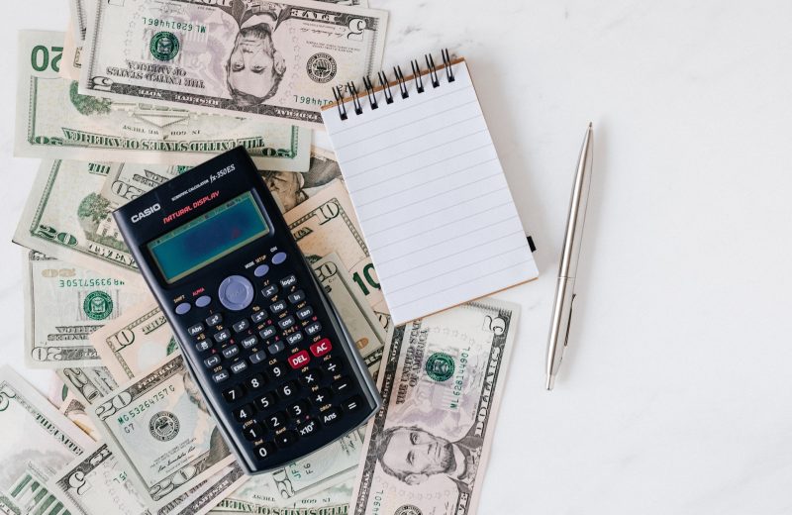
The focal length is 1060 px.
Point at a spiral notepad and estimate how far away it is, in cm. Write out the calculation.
Pixel: (429, 189)
Endpoints: (381, 72), (466, 300)
Size in the image = √((466 - 381)² + (300 - 72)²) = 243 px
Physical size ≈ 13.0 cm
Distance = focal length × physical size / size in the image = 1060 × 13.0 / 243 = 56.7 cm
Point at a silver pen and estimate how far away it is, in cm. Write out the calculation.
Pixel: (569, 260)
Endpoints: (549, 389), (589, 124)
Size in the image = √((589 - 549)² + (389 - 124)²) = 268 px
Physical size ≈ 14.4 cm
Distance = focal length × physical size / size in the image = 1060 × 14.4 / 268 = 57.0 cm
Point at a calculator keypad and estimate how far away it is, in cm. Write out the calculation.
Pixel: (272, 360)
Endpoints: (235, 276), (306, 437)
Size in the image = √((306 - 235)² + (437 - 276)²) = 176 px
Physical size ≈ 9.1 cm
Distance = focal length × physical size / size in the image = 1060 × 9.1 / 176 = 54.8 cm
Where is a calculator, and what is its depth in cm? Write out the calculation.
Pixel: (247, 313)
Endpoints: (178, 176), (321, 447)
Size in the image = √((321 - 178)² + (447 - 176)²) = 306 px
Physical size ≈ 15.8 cm
Distance = focal length × physical size / size in the image = 1060 × 15.8 / 306 = 54.7 cm
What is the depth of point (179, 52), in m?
0.569
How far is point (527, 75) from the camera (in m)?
0.571
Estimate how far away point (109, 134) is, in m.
0.572
